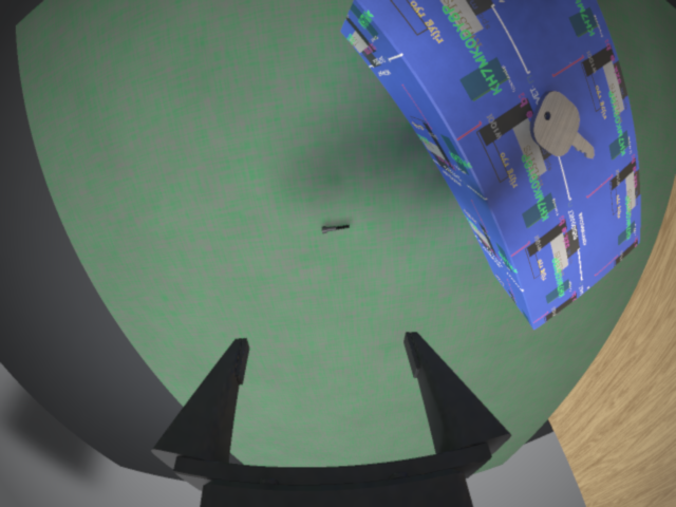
required end effector move to reach the box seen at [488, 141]:
Right by 6.4 cm, up by 7.9 cm, forward by 2.0 cm
required end effector move to reach the bolt:
Right by 0.7 cm, up by 1.1 cm, forward by 8.2 cm
required end effector move to reach the key:
Right by 9.8 cm, up by 9.1 cm, forward by 1.7 cm
